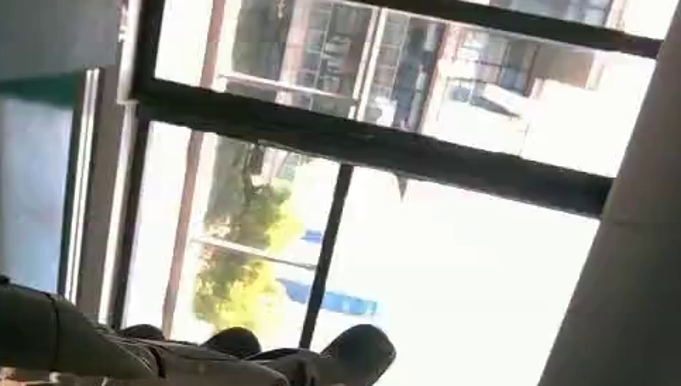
Is the camera more than 0.44m away from the point at [72, 47]? Yes or no? yes
Is the camera more than 1.6m away from the point at [105, 158]? Yes or no? yes
Is the camera more than 4.3m away from the point at [215, 152]? Yes or no? no
Is the camera more than 4m away from the point at [141, 154]? Yes or no? no
Is the camera more than 4.3m away from the point at [546, 209]? Yes or no? no
